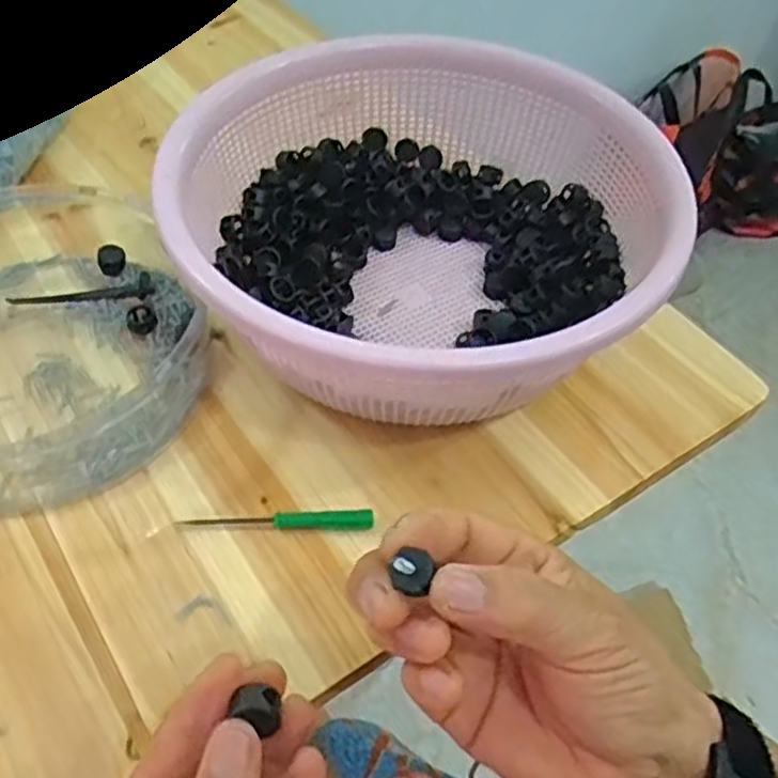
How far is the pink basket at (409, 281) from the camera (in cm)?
45.0
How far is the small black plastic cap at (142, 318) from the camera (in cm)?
47.1
